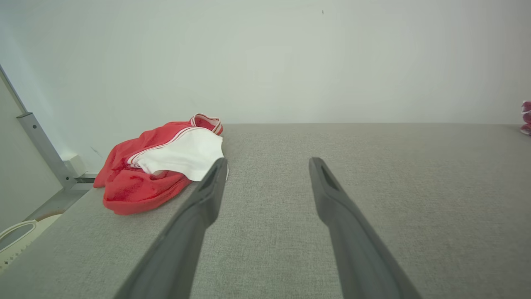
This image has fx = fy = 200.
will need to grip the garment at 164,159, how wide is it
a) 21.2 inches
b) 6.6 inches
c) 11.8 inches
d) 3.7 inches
b
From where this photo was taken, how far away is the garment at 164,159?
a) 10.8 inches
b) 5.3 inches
a
